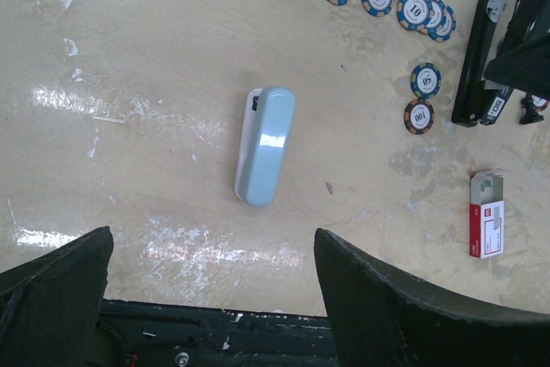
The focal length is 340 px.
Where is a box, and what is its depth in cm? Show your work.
Pixel: (488, 213)
Edge pixels: (487, 171), (487, 257)
Size in pixels = 257 - 171 = 86 px
Actual size ≈ 10.5 cm
Depth = focal length × actual size / size in pixels = 340 × 10.5 / 86 = 41.5 cm
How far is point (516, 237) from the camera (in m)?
0.447
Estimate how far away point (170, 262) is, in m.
0.325
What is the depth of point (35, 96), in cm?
27.8
